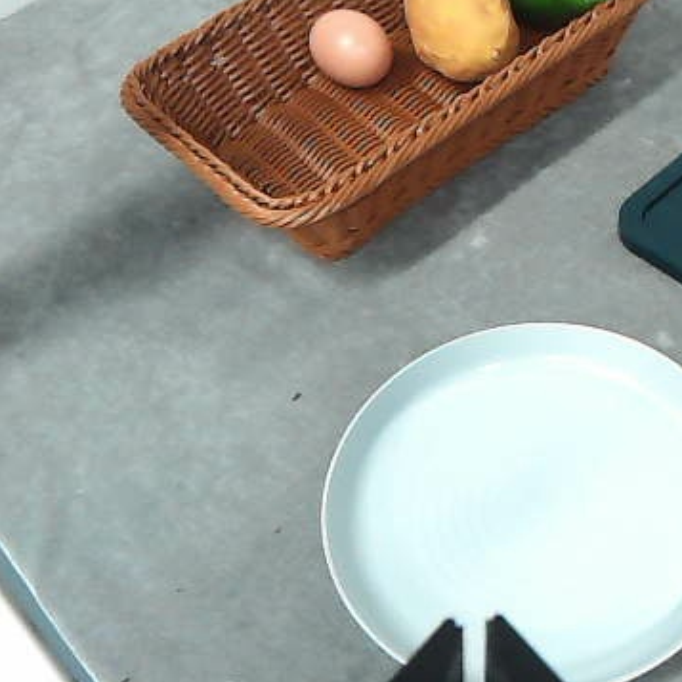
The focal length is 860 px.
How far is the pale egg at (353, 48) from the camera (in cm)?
53.8
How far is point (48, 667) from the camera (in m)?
0.38
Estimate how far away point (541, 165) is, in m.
0.51
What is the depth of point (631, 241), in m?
0.46
